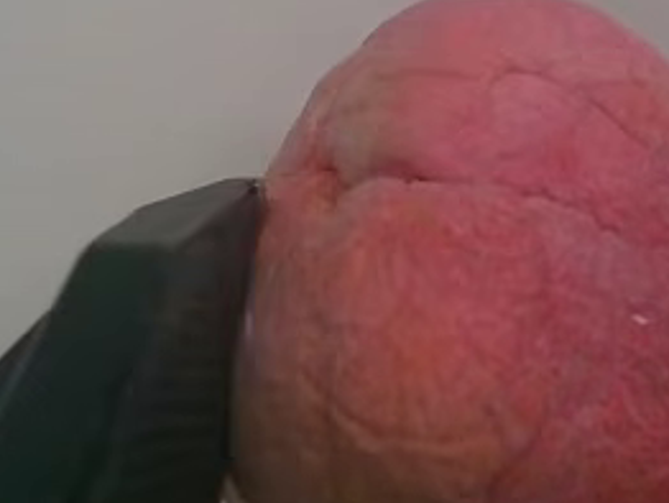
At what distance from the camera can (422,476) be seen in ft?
0.242

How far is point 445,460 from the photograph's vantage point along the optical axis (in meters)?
0.073

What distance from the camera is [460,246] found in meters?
0.077

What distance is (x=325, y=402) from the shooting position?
7.8cm

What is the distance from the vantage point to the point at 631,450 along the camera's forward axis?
0.242ft

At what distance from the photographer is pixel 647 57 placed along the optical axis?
0.298ft

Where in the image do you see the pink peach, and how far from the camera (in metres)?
(524, 307), 0.075 metres

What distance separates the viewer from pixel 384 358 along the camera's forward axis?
7.5 centimetres

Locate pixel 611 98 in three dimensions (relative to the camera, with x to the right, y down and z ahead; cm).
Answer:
(2.4, -1.3, 8.5)

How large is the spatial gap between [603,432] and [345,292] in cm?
2.2

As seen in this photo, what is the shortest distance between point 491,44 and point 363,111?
0.042 feet

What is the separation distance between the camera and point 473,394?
0.073 meters

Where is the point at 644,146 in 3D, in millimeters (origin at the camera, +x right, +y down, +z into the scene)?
(26, -9, 83)
